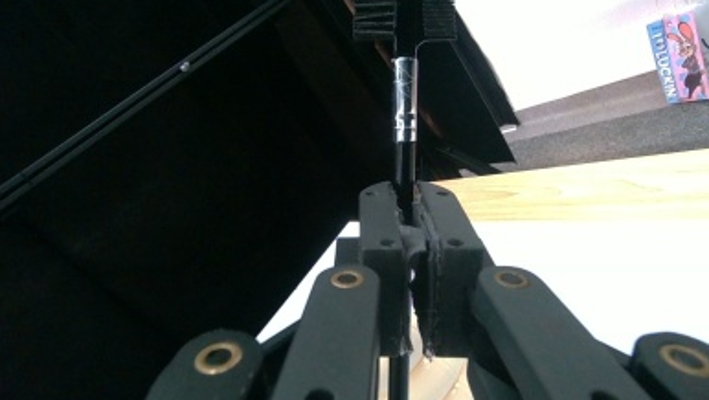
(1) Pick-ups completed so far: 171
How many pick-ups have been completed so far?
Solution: 171 pick-ups
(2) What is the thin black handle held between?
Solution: the gripper's two jaws
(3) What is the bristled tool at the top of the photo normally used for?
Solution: It is normally used for brushing or grooming, such as combing brows or lashes.
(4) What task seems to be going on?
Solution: A gripper is holding up a slim black tool with bristles at its end.
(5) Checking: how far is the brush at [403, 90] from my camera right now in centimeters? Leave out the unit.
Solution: 10.4
